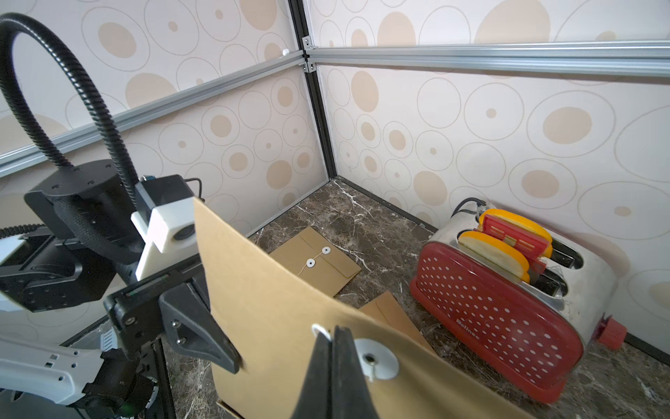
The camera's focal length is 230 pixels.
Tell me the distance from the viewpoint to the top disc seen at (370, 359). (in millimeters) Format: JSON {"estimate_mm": 103}
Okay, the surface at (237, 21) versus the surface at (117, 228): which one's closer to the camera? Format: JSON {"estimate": "surface at (117, 228)"}
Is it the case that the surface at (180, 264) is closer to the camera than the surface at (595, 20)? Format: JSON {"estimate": true}
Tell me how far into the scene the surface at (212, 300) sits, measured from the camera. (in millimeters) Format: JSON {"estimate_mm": 175}
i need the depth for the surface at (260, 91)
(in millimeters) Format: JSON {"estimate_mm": 715}
